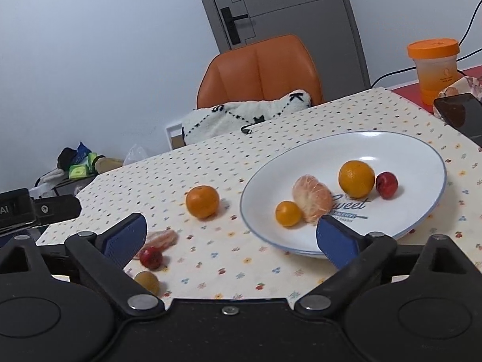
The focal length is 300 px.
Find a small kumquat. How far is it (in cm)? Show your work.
Position in the image: (288, 213)
Edges: (280, 202), (295, 226)
Apparent size = √((295 − 280)² + (226 − 202)²) = 28 px
Real size ≈ 2.7 cm
Depth = focal length × real size / apparent size = 300 × 2.7 / 28 = 28.9 cm
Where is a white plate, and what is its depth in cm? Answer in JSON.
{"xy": [415, 158], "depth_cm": 26.2}
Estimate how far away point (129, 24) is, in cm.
168.0
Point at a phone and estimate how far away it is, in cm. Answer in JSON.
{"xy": [470, 123], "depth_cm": 29.6}
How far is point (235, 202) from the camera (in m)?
0.37
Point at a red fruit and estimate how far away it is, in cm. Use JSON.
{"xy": [386, 185], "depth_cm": 25.3}
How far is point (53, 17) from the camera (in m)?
1.64
